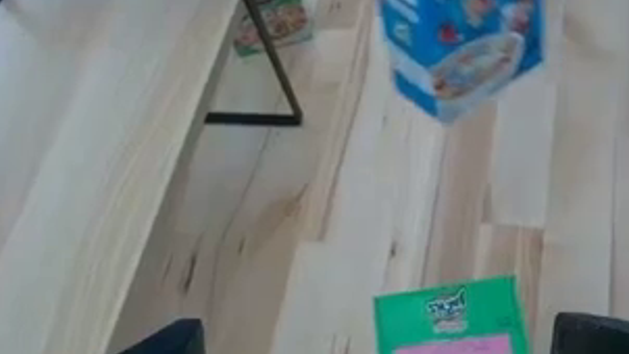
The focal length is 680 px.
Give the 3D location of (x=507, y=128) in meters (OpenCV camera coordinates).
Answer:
(0.149, -0.037, 0.526)

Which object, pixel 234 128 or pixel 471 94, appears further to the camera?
pixel 234 128

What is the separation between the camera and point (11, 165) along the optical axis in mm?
417

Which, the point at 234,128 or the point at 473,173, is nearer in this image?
the point at 473,173

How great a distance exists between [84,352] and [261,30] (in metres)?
0.264

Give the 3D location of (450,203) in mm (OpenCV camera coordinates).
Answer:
(101, 20, 501)

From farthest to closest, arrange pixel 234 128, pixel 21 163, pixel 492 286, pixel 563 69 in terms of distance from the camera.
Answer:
pixel 234 128
pixel 563 69
pixel 21 163
pixel 492 286

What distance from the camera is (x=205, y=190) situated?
56.2cm

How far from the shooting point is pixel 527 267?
0.459m

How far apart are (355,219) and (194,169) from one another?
6.03 inches

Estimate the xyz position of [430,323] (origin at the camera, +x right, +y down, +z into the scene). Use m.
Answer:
(0.056, 0.072, 0.325)

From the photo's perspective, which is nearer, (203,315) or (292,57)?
(203,315)

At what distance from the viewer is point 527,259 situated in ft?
1.517

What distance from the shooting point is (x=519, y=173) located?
501 mm

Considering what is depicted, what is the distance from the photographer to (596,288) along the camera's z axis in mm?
440

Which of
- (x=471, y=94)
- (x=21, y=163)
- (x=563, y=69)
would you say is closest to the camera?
(x=471, y=94)

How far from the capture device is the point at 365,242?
1.639 feet

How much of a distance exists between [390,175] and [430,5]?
0.226 m

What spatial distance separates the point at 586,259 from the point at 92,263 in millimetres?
317

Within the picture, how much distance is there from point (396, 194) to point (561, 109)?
14.3cm

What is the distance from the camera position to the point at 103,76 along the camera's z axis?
17.42 inches

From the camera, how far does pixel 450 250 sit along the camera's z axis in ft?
1.572

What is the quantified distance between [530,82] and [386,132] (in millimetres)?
121
